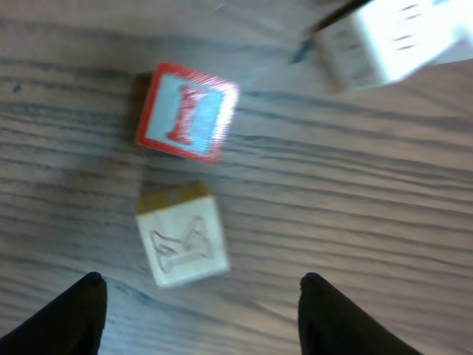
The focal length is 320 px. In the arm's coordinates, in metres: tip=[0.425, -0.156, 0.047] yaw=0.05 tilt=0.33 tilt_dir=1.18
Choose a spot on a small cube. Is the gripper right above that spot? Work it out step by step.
Small cube: pixel (178, 220)
Spot straight below the gripper: (185, 258)
Error right in the image ≈ -0.003 m
Error up in the image ≈ 0.014 m
Image right, in the arm's axes = (cos(yaw), sin(yaw)) = (cos(0.05), sin(0.05)) = (0.999, 0.050)
Image up, in the arm's axes = (-sin(yaw), cos(yaw)) = (-0.050, 0.999)
Move = error right × image right + error up × image up = -0.003 × (0.999, 0.050) + 0.014 × (-0.050, 0.999) = (-0.004, 0.014) m
New position = tip + move = (0.425, -0.156) + (-0.004, 0.014) = (0.421, -0.142) m
Distance to move = √((-0.004)² + 0.014²) = 0.015 m
Lined up (within 0.02 m)? 0.015 < 0.02, so yes
